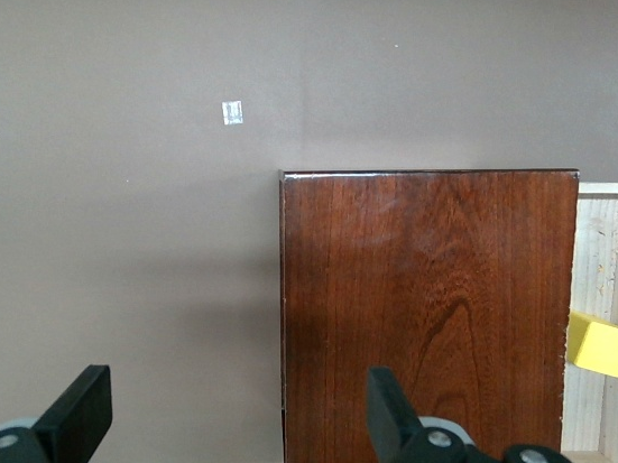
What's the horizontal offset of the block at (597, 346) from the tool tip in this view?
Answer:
Right by 34.1 cm.
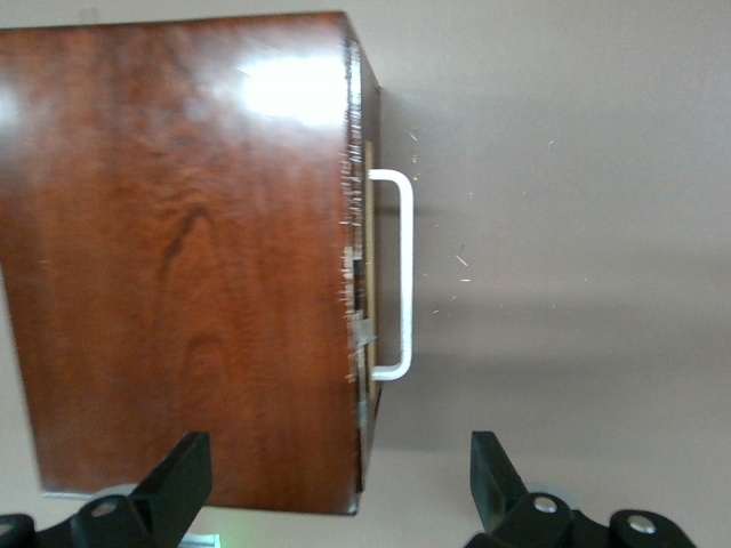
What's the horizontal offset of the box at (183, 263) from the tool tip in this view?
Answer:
Left by 11.6 cm.
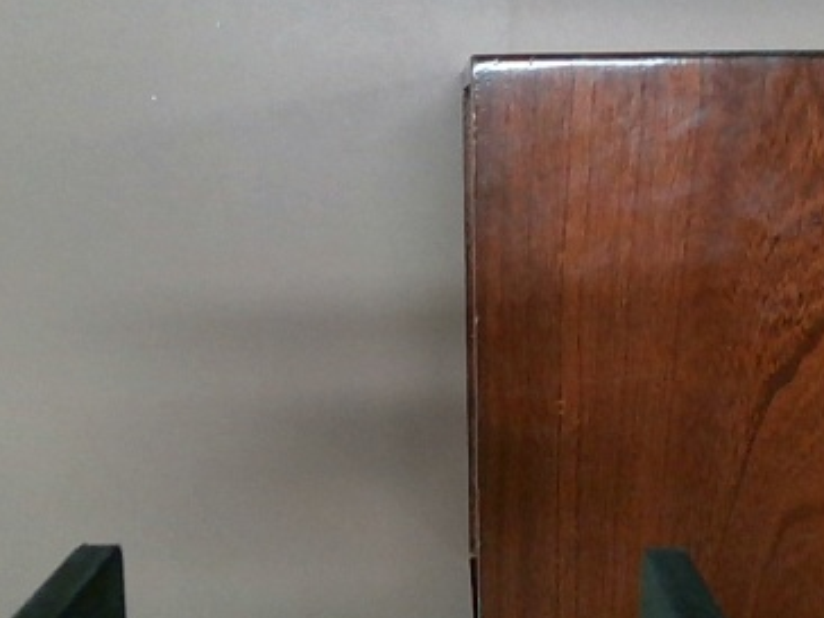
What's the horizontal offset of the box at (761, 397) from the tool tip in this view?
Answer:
Right by 15.3 cm.
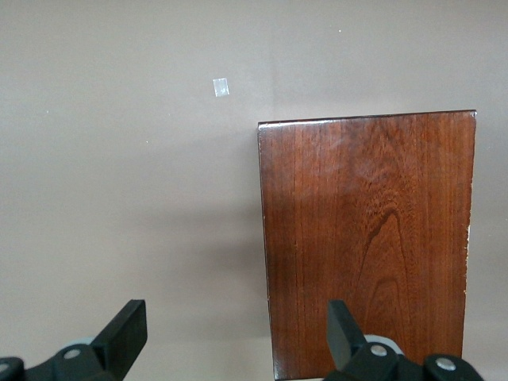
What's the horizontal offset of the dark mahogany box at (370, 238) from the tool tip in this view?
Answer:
Right by 15.0 cm.
